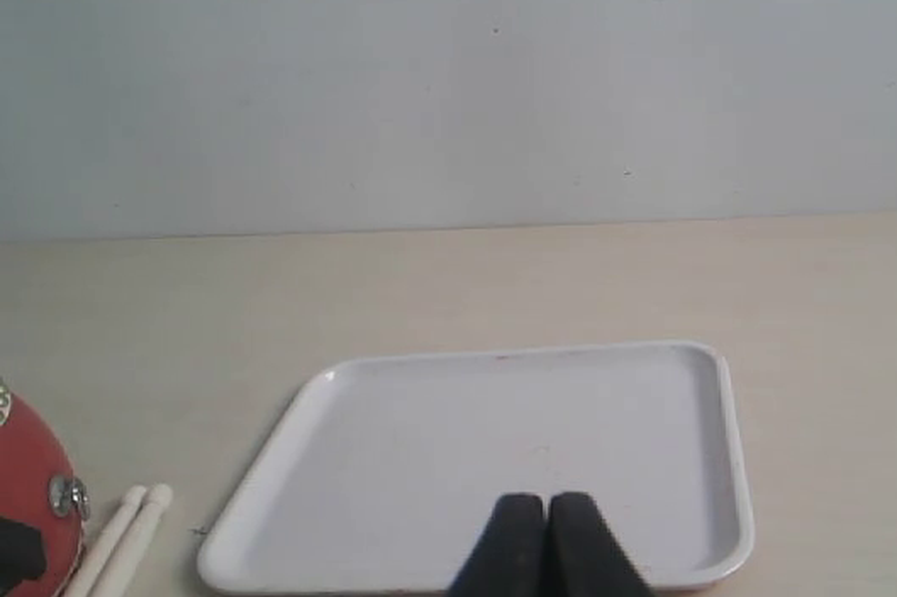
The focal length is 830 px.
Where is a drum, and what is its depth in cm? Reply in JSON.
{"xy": [43, 499], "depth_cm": 39.6}
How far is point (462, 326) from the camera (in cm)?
58.8
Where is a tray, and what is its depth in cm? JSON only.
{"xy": [367, 496], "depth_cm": 43.7}
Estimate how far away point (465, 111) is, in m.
0.687
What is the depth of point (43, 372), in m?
0.611
